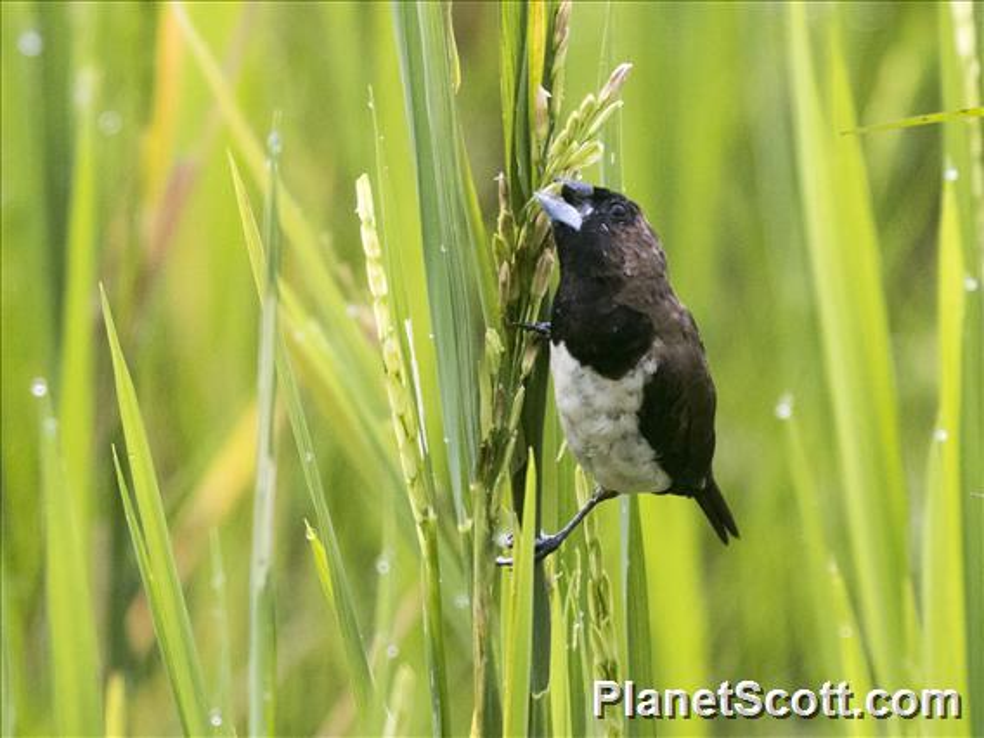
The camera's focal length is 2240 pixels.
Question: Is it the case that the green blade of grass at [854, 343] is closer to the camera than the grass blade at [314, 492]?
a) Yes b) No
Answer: b

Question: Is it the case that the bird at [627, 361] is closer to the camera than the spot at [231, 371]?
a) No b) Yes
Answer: b

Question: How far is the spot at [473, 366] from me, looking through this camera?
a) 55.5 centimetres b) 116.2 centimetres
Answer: a

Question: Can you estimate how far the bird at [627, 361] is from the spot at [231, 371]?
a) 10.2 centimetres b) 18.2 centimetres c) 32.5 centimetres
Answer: c

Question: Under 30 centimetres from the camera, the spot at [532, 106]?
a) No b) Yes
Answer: a

